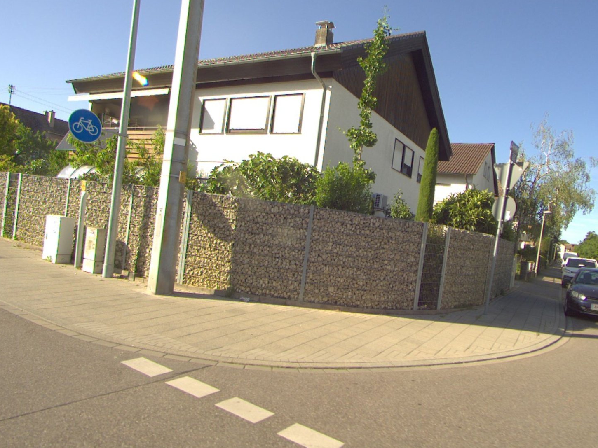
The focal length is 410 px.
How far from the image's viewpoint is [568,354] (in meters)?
6.62

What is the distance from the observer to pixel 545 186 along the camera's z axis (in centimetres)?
2798

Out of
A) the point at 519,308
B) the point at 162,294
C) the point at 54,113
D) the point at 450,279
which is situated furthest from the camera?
the point at 54,113

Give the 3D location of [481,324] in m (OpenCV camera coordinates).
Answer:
(3.85, 2.04, 8.23)

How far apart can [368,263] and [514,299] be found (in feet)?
25.4

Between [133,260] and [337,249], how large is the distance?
4.41m

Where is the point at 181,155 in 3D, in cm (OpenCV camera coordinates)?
(-210, -118, 758)

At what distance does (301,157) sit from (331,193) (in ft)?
16.4

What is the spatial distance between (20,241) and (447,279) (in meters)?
11.3

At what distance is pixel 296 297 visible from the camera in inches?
308

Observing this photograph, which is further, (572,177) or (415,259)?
(572,177)

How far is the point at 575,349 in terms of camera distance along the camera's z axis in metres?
7.05

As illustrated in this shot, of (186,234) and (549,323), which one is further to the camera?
(549,323)

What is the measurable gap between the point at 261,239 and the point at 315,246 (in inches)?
40.3

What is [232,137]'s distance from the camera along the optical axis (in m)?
14.5

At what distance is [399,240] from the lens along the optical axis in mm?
8059

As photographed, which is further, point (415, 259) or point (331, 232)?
point (415, 259)

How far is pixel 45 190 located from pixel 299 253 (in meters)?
7.45

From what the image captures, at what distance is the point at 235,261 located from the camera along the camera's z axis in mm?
8005

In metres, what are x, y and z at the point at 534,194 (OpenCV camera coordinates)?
(19.23, -2.31, 31.87)

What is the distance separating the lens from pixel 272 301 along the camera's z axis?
7768mm

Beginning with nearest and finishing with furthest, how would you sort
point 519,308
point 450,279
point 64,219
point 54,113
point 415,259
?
point 415,259 < point 450,279 < point 64,219 < point 519,308 < point 54,113

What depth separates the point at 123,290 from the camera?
7852 millimetres
